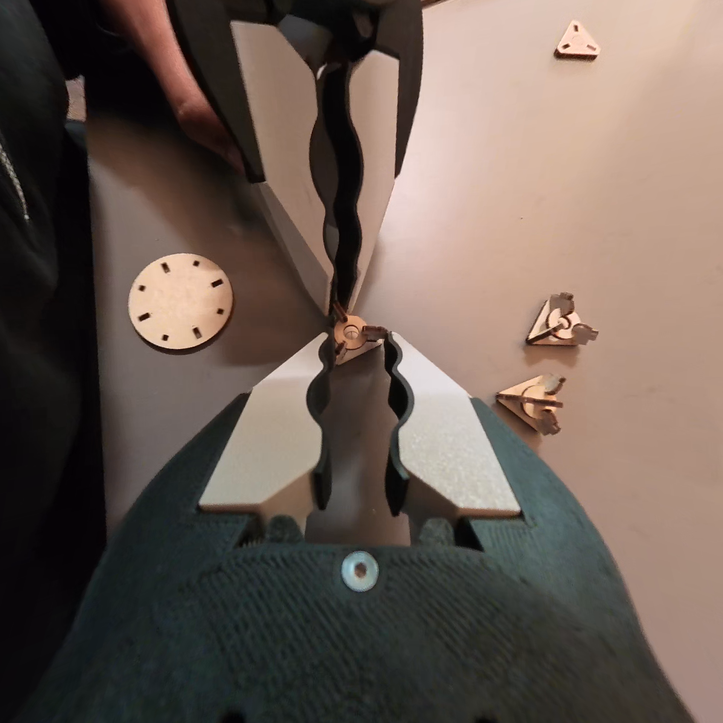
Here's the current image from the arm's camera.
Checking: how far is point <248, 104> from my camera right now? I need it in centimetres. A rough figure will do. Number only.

10

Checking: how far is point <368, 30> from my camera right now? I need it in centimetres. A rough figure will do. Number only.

11

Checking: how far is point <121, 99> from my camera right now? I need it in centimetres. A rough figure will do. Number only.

18

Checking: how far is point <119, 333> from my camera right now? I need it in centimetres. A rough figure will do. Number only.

16

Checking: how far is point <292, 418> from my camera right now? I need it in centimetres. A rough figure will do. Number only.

9

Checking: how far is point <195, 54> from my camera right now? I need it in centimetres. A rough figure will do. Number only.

9

